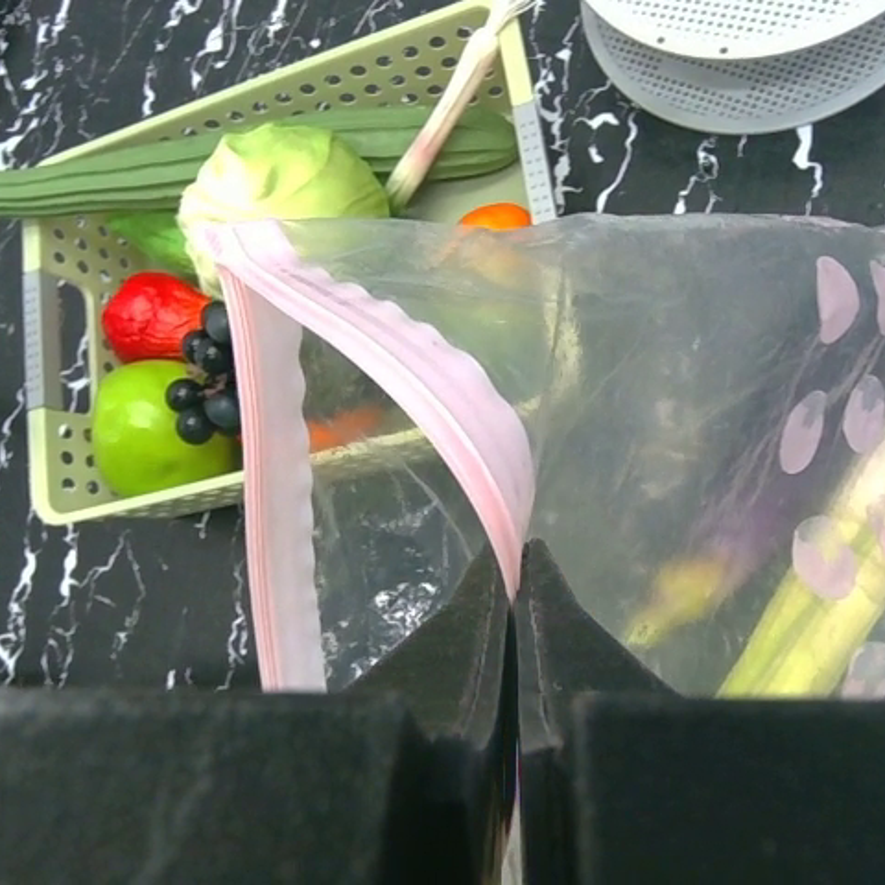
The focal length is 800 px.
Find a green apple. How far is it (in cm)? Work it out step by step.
Location: (137, 428)
Endpoints: (142, 359), (175, 486)
Span in pixels = sqrt((175 - 142)^2 + (486 - 359)^2) = 131 px
Actual span ≈ 6.9 cm
Distance from the camera = focal length * actual span / span in pixels = 800 * 6.9 / 131 = 42.1 cm
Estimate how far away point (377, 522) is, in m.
0.178
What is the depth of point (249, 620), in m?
0.459
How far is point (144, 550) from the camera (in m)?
0.488
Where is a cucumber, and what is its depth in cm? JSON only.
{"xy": [146, 170], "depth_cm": 42.3}
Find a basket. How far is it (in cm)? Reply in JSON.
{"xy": [54, 397], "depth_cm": 42.7}
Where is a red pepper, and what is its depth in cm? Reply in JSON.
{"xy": [150, 314], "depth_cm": 44.7}
